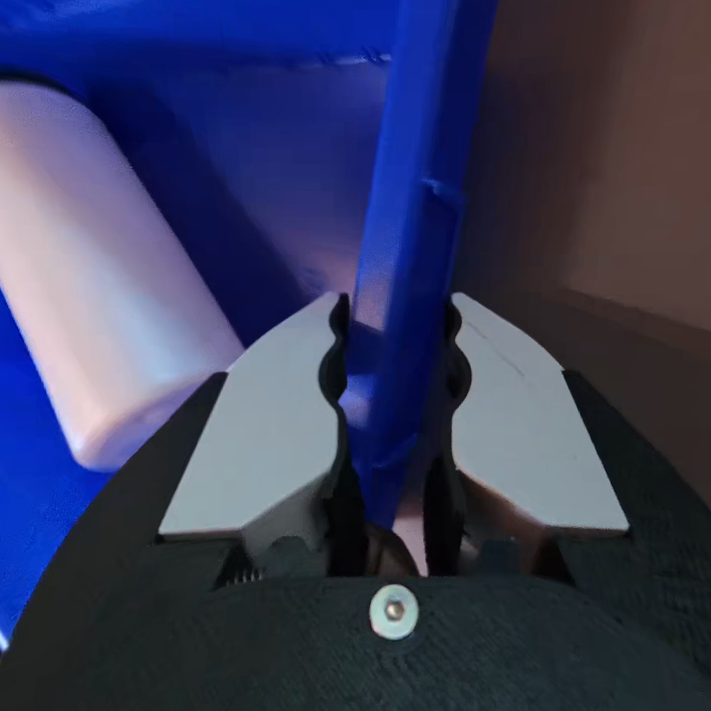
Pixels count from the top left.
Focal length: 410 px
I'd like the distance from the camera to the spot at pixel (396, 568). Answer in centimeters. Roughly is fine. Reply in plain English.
In this image, the depth of the spot at pixel (396, 568) is roughly 12 centimeters.
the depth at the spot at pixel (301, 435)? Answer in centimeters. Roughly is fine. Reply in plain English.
In camera coordinates, the spot at pixel (301, 435) has a depth of 8 centimeters.
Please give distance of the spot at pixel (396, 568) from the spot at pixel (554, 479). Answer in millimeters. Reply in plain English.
The segment joining the spot at pixel (396, 568) and the spot at pixel (554, 479) has a length of 71 millimeters.
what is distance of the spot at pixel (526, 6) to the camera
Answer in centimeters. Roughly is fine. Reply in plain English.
The camera is separated from the spot at pixel (526, 6) by 12 centimeters.
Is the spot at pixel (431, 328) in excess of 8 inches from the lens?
No
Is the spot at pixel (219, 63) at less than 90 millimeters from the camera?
No
